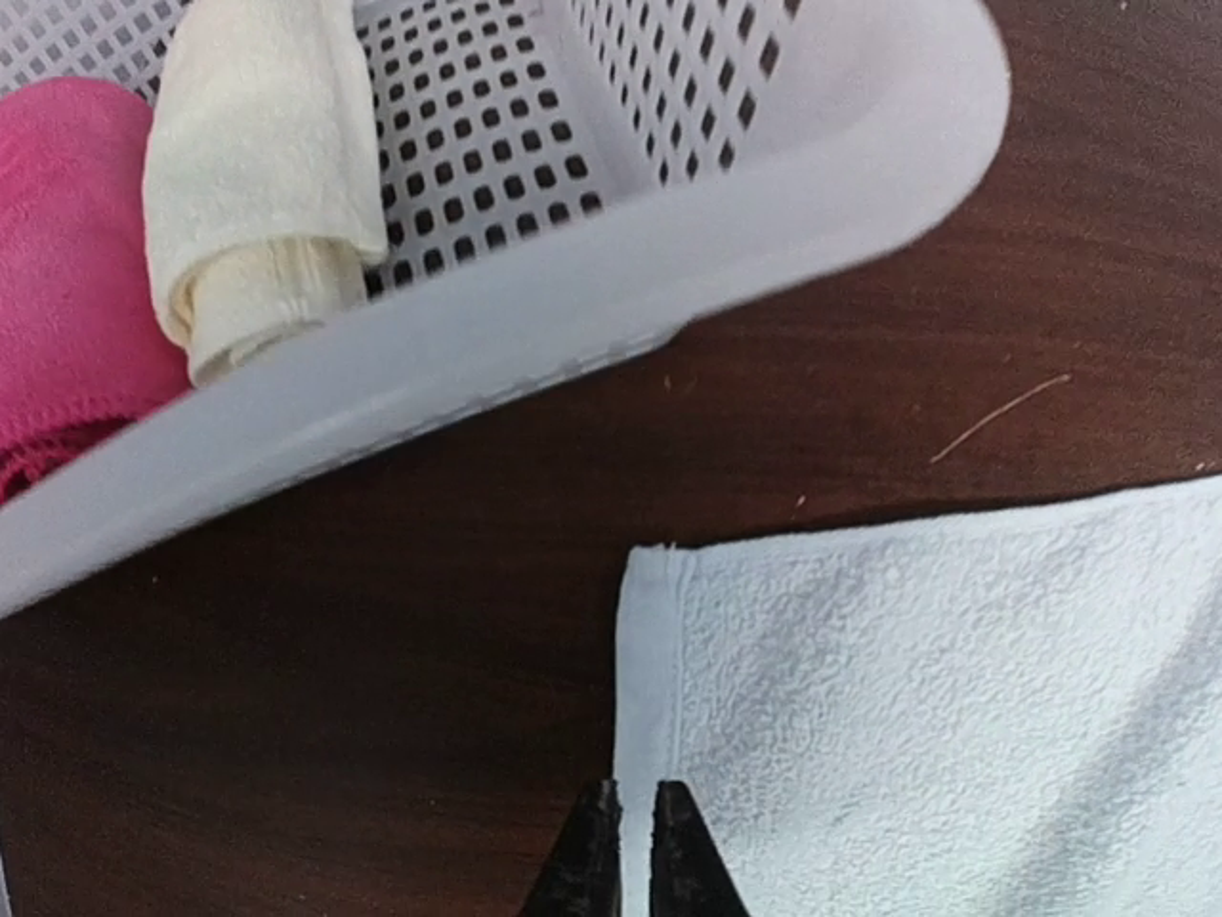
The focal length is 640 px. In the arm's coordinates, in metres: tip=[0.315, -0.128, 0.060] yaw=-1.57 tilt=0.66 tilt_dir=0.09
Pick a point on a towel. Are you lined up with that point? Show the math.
Towel: pixel (260, 182)
Spot straight below the gripper: (648, 750)
Offset right in the picture ≈ -0.092 m
Offset up in the picture ≈ 0.131 m
Picture right, in the arm's axes = (cos(yaw), sin(yaw)) = (cos(-1.57), sin(-1.57)) = (0.001, -1.000)
Picture up, in the arm's axes = (-sin(yaw), cos(yaw)) = (1.000, 0.001)
Move = offset right × picture right + offset up × picture up = -0.092 × (0.001, -1.000) + 0.131 × (1.000, 0.001) = (0.131, 0.092) m
Target = tip + move = (0.315, -0.128) + (0.131, 0.092) = (0.446, -0.036) m
Distance to move = √(0.131² + 0.092²) = 0.160 m
Lined up (within 0.02 m)? 0.160 ≥ 0.02, so no
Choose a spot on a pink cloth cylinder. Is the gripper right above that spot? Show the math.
Pink cloth cylinder: pixel (86, 358)
Spot straight below the gripper: (648, 750)
Offset right in the picture ≈ -0.135 m
Offset up in the picture ≈ 0.086 m
Picture right, in the arm's axes = (cos(yaw), sin(yaw)) = (cos(-1.57), sin(-1.57)) = (0.001, -1.000)
Picture up, in the arm's axes = (-sin(yaw), cos(yaw)) = (1.000, 0.001)
Move = offset right × picture right + offset up × picture up = -0.135 × (0.001, -1.000) + 0.086 × (1.000, 0.001) = (0.086, 0.135) m
Target = tip + move = (0.315, -0.128) + (0.086, 0.135) = (0.401, 0.007) m
Distance to move = √(0.086² + 0.135²) = 0.160 m
Lined up (within 0.02 m)? 0.160 ≥ 0.02, so no
